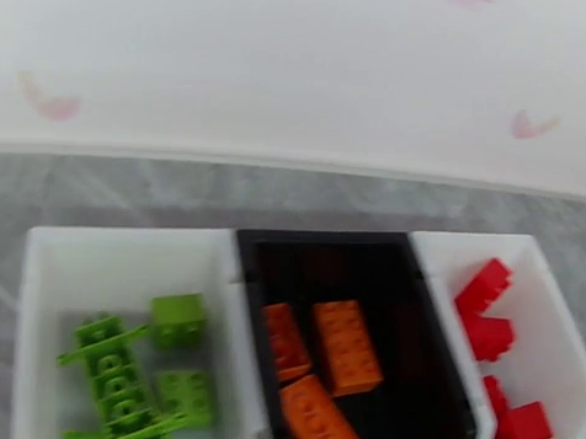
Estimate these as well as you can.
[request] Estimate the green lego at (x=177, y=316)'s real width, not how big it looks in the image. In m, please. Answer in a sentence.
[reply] I'd estimate 0.034 m.
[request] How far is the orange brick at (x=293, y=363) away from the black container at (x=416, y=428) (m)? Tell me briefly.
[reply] Just about 0.091 m.
